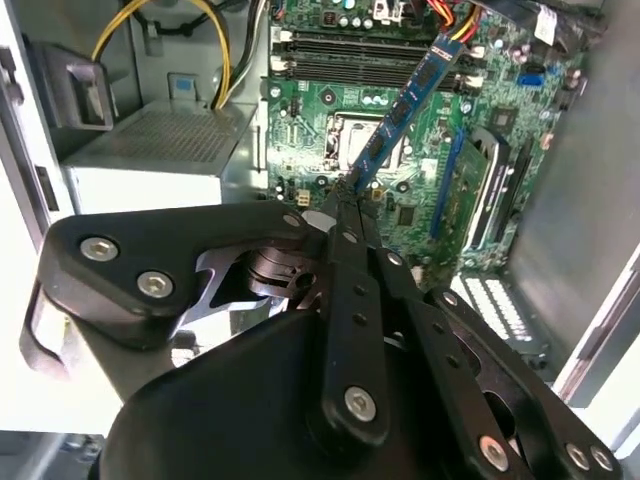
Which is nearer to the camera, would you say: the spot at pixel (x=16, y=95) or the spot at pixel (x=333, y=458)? spot at pixel (x=333, y=458)
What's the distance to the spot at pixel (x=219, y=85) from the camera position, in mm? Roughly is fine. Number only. 302
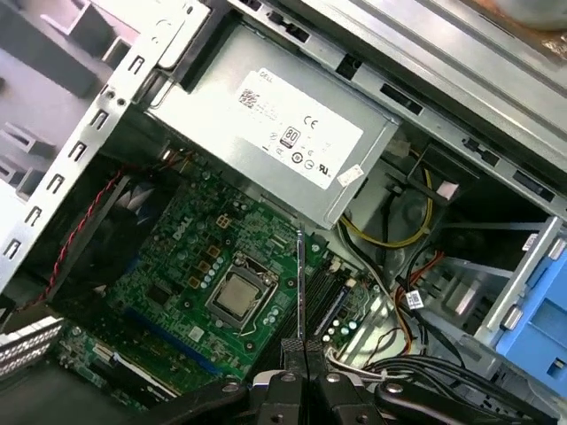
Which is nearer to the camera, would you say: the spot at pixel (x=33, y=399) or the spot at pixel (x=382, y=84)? spot at pixel (x=382, y=84)
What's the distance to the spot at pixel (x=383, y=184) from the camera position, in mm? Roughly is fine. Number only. 363
